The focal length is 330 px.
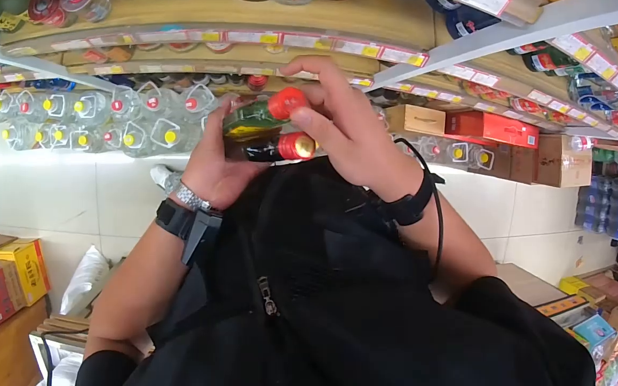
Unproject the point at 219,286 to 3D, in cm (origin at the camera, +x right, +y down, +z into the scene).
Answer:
(-8.6, 9.3, 30.5)

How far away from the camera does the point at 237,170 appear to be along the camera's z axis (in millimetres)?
410

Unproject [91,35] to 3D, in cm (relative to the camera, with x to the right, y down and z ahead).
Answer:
(-37.5, -28.8, 43.8)

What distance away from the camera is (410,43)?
541 millimetres

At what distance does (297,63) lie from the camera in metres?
0.292

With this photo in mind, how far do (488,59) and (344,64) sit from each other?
37.6 centimetres

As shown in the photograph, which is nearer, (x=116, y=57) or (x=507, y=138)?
(x=116, y=57)

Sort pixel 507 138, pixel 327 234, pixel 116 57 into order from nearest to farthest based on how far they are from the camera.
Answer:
pixel 327 234
pixel 116 57
pixel 507 138

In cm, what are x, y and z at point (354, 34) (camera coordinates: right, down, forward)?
(8.8, -27.2, 52.0)

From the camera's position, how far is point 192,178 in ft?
1.226

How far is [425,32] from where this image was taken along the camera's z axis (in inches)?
21.32

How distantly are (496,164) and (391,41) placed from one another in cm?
112.9

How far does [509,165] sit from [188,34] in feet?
4.553

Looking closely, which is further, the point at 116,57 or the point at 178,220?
the point at 116,57

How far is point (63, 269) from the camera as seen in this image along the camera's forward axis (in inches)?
52.04

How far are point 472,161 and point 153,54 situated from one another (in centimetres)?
143.6

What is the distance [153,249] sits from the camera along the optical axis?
0.373 meters

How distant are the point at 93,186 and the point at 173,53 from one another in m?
0.961

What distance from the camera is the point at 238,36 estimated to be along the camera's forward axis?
505 mm

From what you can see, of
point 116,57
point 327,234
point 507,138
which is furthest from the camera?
point 507,138

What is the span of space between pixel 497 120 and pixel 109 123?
151.0 centimetres

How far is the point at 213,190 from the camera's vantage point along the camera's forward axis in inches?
15.12
